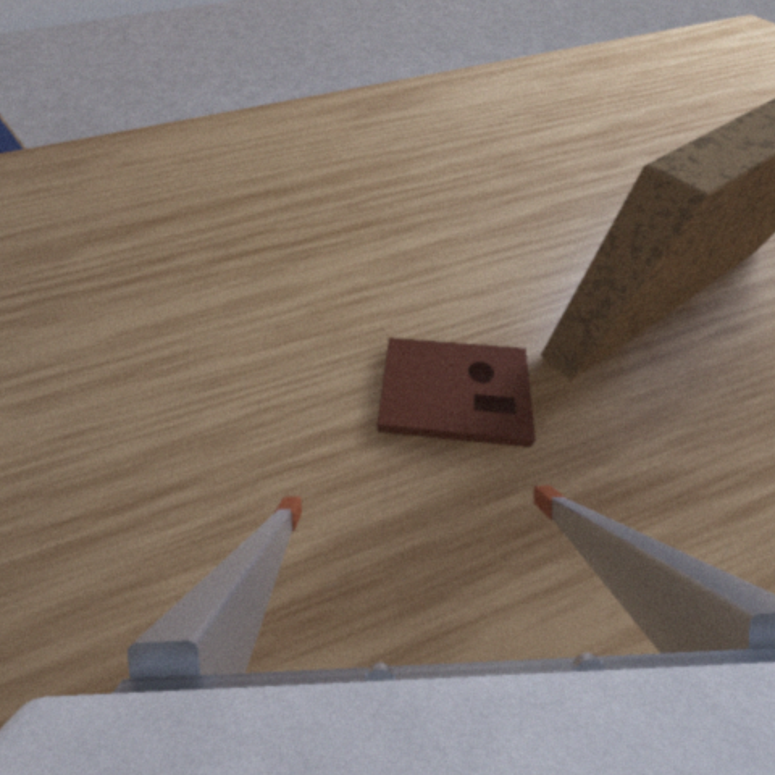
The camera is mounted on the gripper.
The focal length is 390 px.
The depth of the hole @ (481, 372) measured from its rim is 8 mm.
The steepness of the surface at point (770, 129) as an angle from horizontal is 0 degrees.
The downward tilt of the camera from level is 59 degrees.
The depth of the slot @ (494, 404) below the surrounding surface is 9 mm.
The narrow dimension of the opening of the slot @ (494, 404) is 11 mm.
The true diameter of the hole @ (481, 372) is 16 mm.
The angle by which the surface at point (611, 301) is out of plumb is 0 degrees.
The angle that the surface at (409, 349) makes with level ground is 0 degrees.
